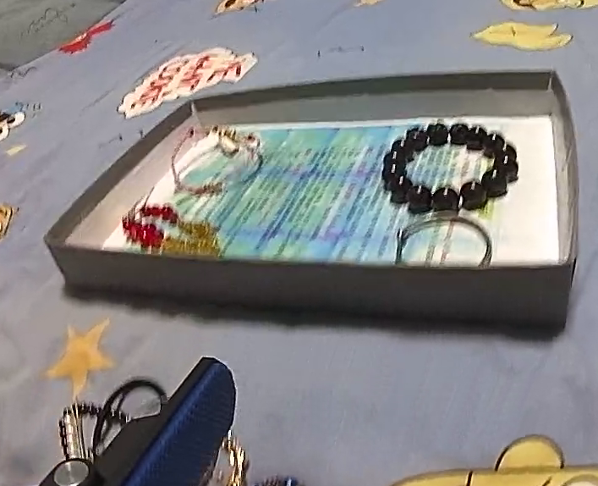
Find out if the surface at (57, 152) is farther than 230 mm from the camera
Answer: yes
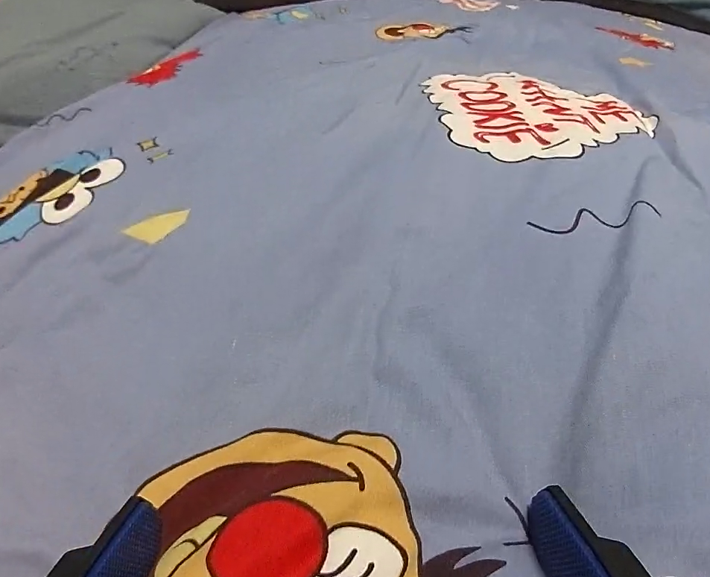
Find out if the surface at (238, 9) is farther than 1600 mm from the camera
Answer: no
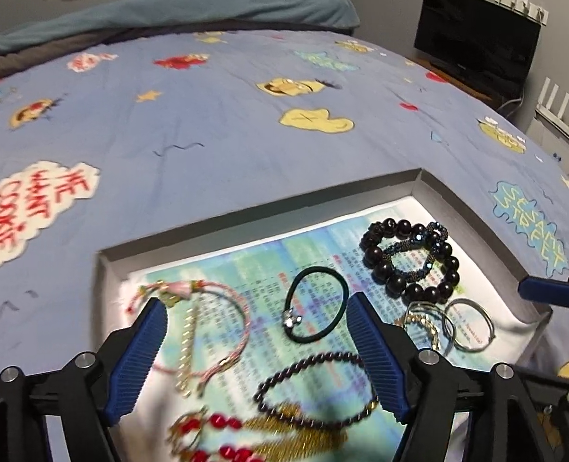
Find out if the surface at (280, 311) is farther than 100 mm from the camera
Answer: yes
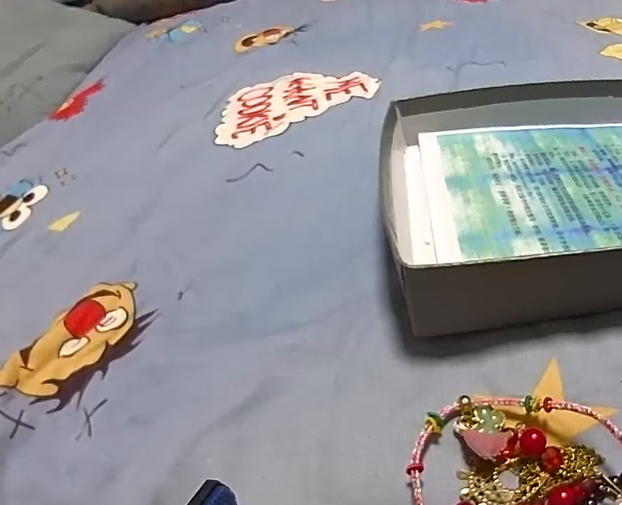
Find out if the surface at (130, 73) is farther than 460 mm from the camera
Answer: yes
